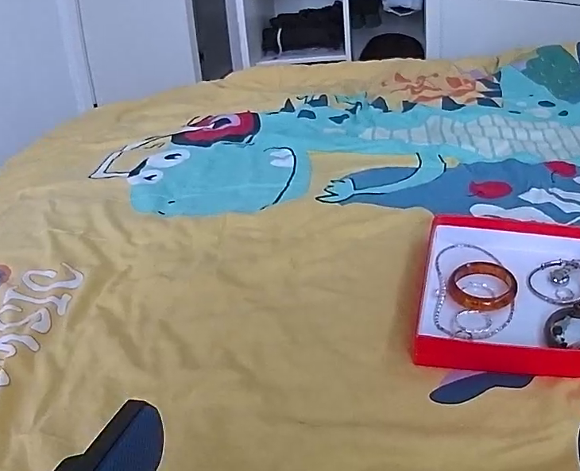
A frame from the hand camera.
Operator: Please determine how far apart the spot at 330,282 and the spot at 209,184 are. (in millimeters) Use a full sentence.
Robot: distance from the spot at 330,282 to the spot at 209,184 is roughly 341 millimetres
Operator: When you look at this picture and think about how far things are from the camera, which would you say is nearer, the spot at 209,184 or the spot at 216,365? Use a full sentence.
Robot: Of the spot at 209,184 and the spot at 216,365, the lower depth value goes to the spot at 216,365.
Operator: Camera-to-spot at 573,246 range? (in millimeters) Use a full sentence.
Robot: In this image, the depth of the spot at 573,246 is roughly 509 millimetres.
Operator: Looking at this photo, what's the depth of the spot at 353,457? (in millimeters) Use a full sentence.
Robot: The z-distance from the camera to the spot at 353,457 is 345 millimetres.
Operator: Which is closer to where the photo was taken from, the spot at 43,70 or the spot at 330,282? Use a full sentence.
Robot: Between the spot at 43,70 and the spot at 330,282, the lens is nearest to the spot at 330,282.
